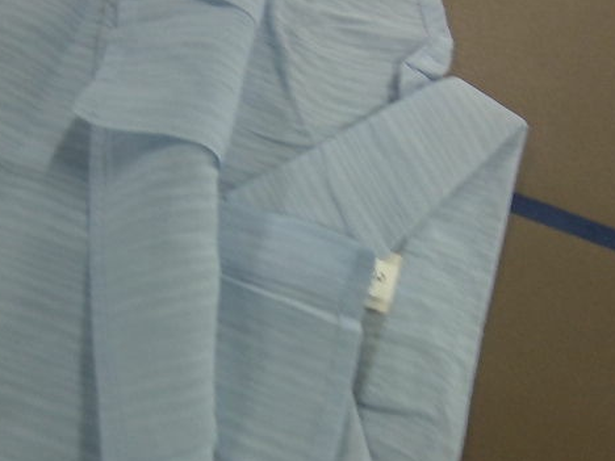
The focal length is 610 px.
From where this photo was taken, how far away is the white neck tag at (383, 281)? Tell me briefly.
The white neck tag at (383, 281) has a depth from the camera of 24.7 centimeters.

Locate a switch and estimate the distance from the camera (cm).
This photo doesn't show any switch.

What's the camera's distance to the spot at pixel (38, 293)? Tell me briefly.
Along the camera's viewing axis, the spot at pixel (38, 293) is 22.0 centimeters out.

